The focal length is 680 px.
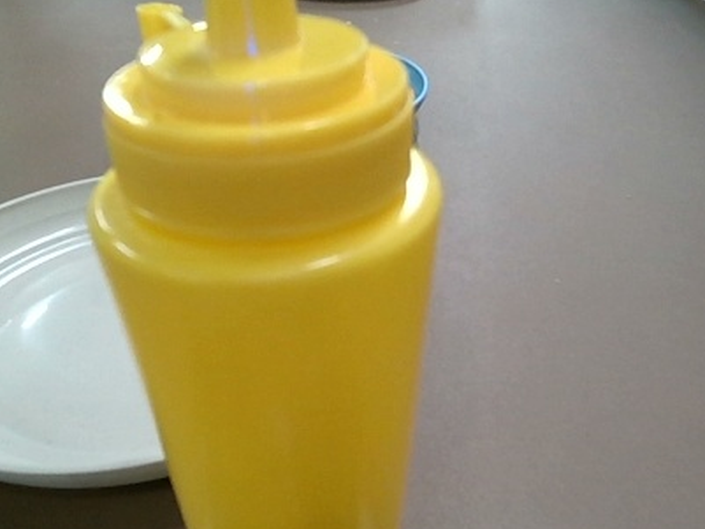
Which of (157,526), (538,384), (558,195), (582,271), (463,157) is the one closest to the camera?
(157,526)

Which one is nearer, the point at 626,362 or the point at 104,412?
the point at 104,412

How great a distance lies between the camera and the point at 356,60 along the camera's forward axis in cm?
7.5

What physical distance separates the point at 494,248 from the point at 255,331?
0.275m

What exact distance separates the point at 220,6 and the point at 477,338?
0.222m

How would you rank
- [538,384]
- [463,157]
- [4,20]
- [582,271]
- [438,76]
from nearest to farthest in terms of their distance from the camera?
[538,384]
[582,271]
[463,157]
[438,76]
[4,20]

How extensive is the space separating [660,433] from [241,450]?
19.4cm

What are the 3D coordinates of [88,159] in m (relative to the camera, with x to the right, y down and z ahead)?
(-0.163, -0.065, 0.429)

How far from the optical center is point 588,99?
524mm

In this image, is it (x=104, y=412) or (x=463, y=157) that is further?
(x=463, y=157)

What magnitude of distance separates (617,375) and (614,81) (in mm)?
371

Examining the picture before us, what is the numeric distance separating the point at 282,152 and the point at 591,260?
11.30 inches

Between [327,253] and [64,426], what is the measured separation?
0.188 meters

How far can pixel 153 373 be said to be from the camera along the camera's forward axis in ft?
0.283

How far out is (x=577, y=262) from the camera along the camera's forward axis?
1.077 feet

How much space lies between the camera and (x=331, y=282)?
76 mm

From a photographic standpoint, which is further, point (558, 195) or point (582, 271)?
point (558, 195)

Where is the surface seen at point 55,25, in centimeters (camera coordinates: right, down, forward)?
(-29.2, -23.3, 69.1)

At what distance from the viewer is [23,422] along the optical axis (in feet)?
0.749

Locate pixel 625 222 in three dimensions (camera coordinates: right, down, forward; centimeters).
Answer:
(14.4, -2.2, 36.2)

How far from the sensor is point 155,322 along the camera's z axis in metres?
0.079

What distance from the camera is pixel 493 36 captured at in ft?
2.190

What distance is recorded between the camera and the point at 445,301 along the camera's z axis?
0.301 metres
